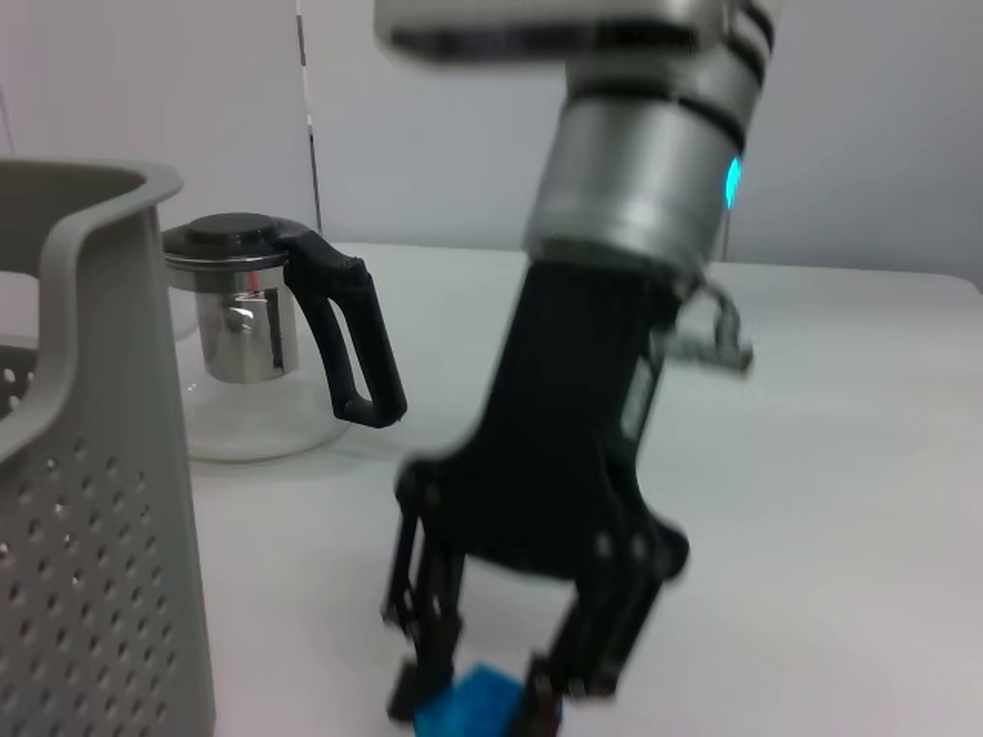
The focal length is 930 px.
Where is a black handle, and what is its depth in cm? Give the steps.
Position in the image: (318, 275)
Edges: (310, 230), (383, 425)
Size in pixels = sqrt((383 - 310)^2 + (425 - 230)^2) = 208 px
Actual size ≈ 10.8 cm
Distance = focal length * actual size / size in pixels = 930 * 10.8 / 208 = 48.3 cm
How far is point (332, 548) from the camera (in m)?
0.430
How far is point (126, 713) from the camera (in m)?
0.254
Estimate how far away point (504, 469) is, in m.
0.267
